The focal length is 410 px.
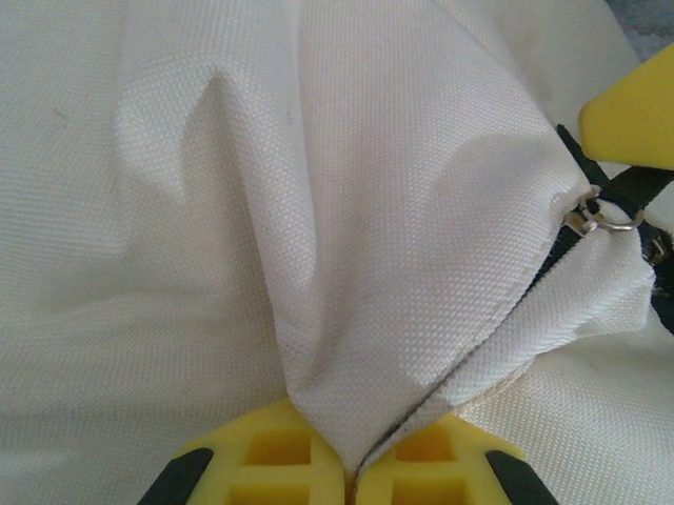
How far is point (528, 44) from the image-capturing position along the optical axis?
6.62 inches

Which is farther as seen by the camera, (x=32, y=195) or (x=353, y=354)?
(x=32, y=195)

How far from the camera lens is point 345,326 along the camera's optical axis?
8.1 centimetres

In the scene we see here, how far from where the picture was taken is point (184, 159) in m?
0.092

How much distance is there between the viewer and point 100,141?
0.362 feet

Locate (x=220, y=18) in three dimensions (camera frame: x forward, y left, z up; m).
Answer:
(0.083, 0.025, 0.047)

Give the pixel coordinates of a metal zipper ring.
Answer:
[602,216]

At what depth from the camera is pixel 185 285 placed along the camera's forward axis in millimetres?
104

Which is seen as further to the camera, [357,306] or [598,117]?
[598,117]

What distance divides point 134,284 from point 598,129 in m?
0.128

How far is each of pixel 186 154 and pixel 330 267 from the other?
0.040 metres

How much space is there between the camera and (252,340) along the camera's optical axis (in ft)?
0.350

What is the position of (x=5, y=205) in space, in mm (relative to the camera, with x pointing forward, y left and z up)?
(104, 86, 12)

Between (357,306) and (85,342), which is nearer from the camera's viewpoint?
(357,306)

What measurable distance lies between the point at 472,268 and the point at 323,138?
0.166 feet

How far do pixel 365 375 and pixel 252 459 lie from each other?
2.2 cm

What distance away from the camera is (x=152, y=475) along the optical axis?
98 mm

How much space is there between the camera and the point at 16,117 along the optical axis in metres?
0.112
